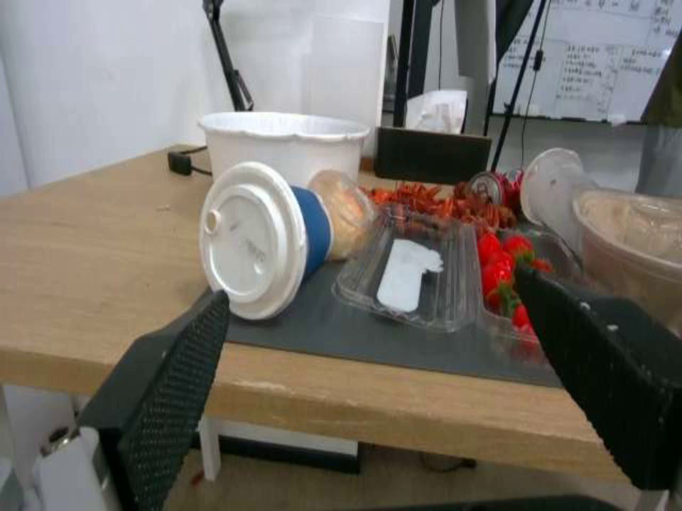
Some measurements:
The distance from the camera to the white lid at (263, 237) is 24 centimetres.
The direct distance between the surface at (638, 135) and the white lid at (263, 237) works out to 339 centimetres.
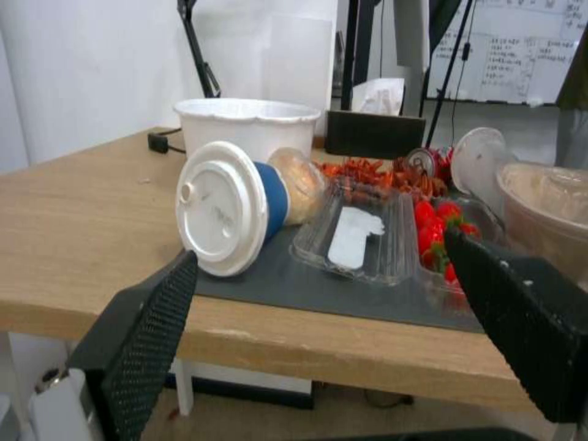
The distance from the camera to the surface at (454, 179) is 50 centimetres.
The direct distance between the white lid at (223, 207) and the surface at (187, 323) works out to 7 centimetres.
